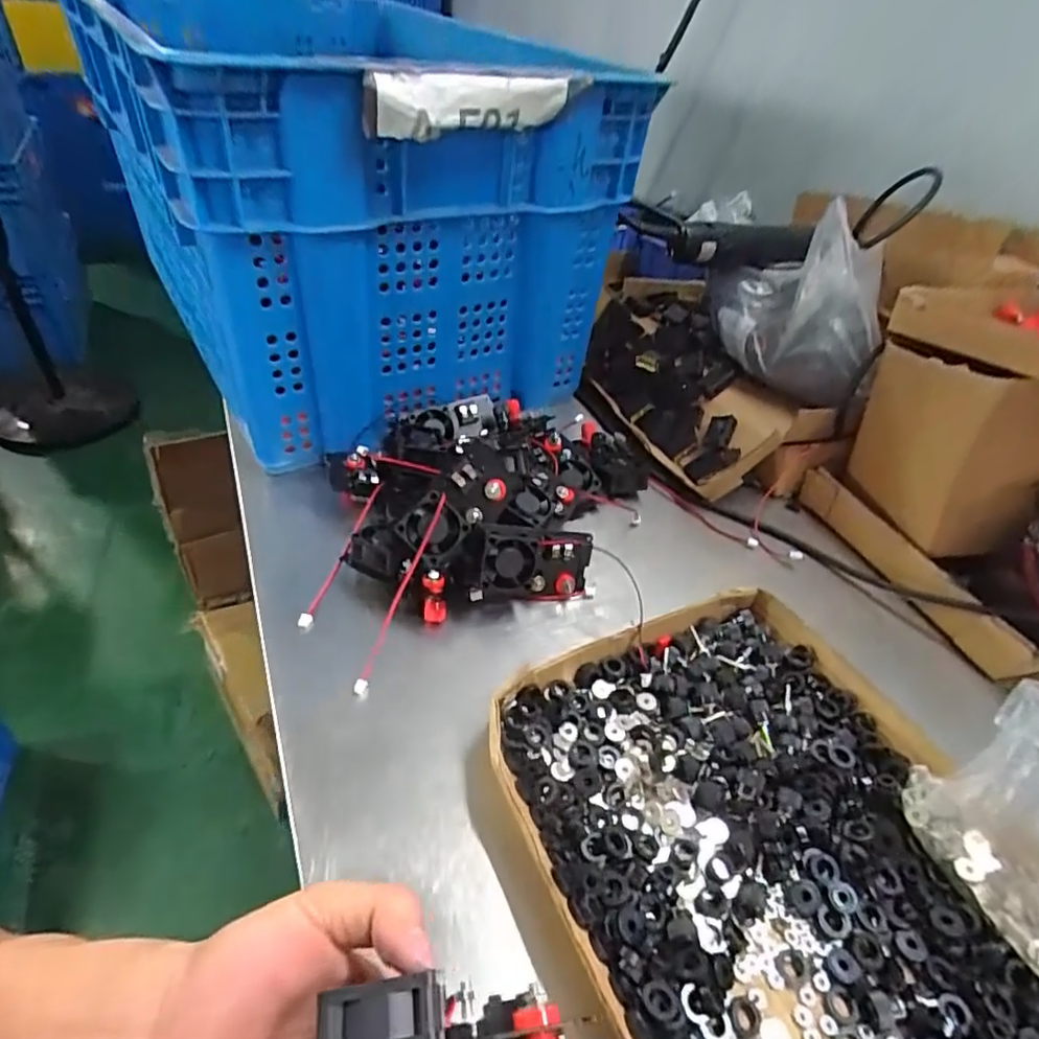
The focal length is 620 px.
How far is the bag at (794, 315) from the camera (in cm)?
59.3
